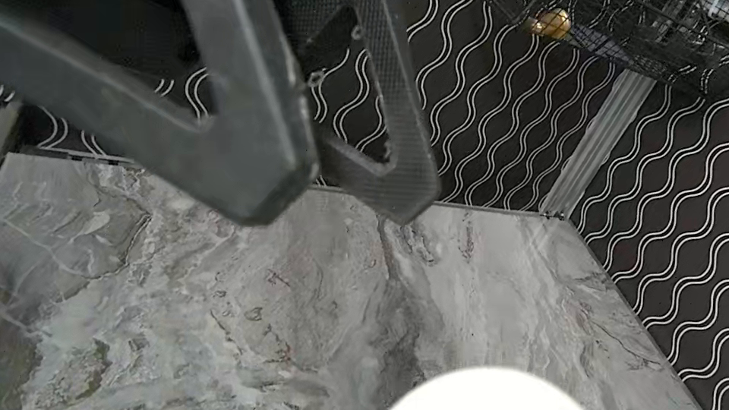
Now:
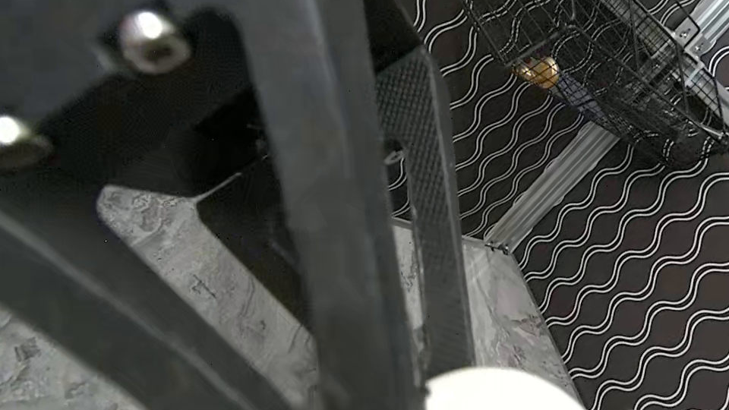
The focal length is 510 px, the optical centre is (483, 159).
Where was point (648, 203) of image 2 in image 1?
[694, 140]
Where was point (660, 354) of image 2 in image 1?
out of view
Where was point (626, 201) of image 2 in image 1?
[671, 143]
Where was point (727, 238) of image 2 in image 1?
out of view
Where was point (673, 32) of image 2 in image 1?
out of view
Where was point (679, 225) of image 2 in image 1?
out of view
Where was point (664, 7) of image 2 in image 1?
out of view
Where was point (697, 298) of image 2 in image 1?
out of view
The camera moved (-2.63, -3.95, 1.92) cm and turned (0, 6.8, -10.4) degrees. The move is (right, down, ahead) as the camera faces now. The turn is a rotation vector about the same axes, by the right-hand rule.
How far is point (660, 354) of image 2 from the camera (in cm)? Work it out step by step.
In image 1: out of view, so can't triangulate
Depth by eye ≈ 68.6 cm
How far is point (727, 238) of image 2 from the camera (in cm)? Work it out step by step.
In image 1: out of view, so can't triangulate
Depth by eye ≈ 67.3 cm
